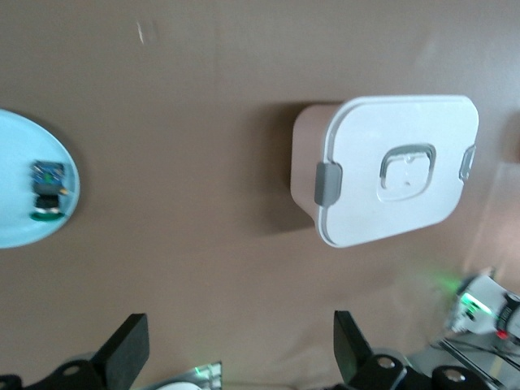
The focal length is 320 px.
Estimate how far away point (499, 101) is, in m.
0.80
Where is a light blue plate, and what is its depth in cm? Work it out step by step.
Location: (26, 142)
Endpoints: (39, 126), (39, 239)
Size in pixels = 239 - 126 = 113 px
Real size ≈ 15.4 cm
Distance = focal length · real size / size in pixels = 320 · 15.4 / 113 = 43.6 cm
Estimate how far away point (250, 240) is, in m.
0.61
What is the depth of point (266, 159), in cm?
56.7
